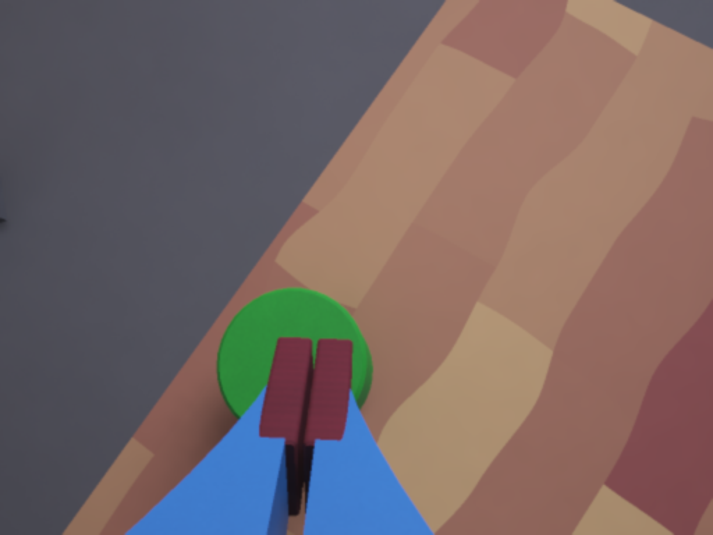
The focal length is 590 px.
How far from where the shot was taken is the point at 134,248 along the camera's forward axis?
20.5cm

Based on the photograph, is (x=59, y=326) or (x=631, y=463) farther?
(x=59, y=326)

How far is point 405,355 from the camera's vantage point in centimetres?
18.9

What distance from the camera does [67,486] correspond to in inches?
7.40

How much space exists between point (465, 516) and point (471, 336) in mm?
54

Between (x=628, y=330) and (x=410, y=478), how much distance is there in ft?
0.269

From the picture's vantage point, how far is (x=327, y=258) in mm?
199

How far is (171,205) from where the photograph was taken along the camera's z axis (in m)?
0.208

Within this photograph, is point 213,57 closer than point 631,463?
No

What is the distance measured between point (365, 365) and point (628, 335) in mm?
88

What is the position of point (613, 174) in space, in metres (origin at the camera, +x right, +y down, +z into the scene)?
(0.086, -0.031, 0.198)

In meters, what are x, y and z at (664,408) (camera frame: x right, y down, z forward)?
(0.093, 0.043, 0.179)

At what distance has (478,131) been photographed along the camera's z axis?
0.205m

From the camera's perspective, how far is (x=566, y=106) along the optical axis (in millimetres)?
205

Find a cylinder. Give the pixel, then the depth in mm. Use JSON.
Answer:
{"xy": [284, 319], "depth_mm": 159}

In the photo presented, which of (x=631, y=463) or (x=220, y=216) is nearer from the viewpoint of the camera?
(x=631, y=463)

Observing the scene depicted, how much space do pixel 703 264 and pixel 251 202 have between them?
149 millimetres

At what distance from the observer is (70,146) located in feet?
0.710
